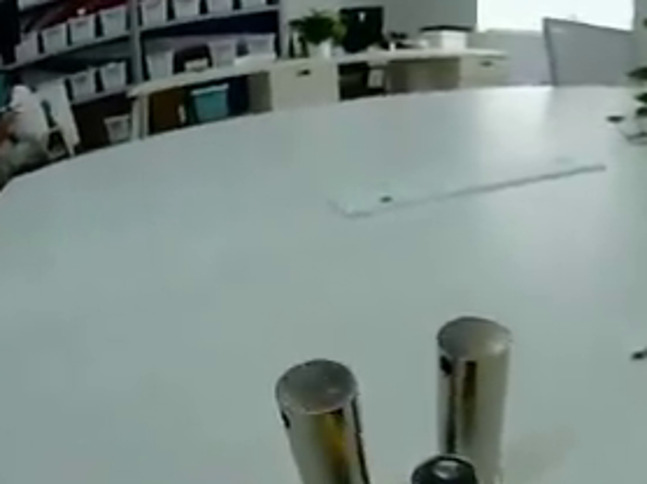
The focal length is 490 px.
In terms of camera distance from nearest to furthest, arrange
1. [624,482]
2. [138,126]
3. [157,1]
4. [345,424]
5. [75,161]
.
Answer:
[345,424]
[624,482]
[75,161]
[138,126]
[157,1]

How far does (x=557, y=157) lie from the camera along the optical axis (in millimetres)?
502

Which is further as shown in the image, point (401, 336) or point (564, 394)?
point (401, 336)

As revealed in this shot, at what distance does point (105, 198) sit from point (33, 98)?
3.774 meters

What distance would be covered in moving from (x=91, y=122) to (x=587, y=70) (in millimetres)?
4602

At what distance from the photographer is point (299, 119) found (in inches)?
32.55

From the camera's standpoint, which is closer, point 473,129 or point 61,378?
point 61,378

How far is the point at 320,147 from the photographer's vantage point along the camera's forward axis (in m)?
0.614

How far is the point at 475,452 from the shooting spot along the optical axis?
128mm

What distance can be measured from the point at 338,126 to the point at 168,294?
0.490 m

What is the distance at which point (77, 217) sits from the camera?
49.0 centimetres

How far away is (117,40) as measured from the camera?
14.390 ft

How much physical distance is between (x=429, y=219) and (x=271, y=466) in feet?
0.786

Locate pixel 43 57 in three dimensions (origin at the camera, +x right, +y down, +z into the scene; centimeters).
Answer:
(-290.6, -187.7, 414.3)

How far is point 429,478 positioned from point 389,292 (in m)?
0.187

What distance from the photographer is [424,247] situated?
32.1 centimetres

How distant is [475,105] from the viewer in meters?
0.837

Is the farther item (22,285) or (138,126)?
(138,126)

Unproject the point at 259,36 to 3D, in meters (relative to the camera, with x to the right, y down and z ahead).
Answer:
(-0.729, -2.095, 4.733)

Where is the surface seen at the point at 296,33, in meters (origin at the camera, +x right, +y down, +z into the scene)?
(-0.234, -1.414, 3.164)

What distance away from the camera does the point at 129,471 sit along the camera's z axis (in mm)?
172

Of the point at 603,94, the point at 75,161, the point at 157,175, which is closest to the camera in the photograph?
the point at 157,175

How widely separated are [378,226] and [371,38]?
11.494ft
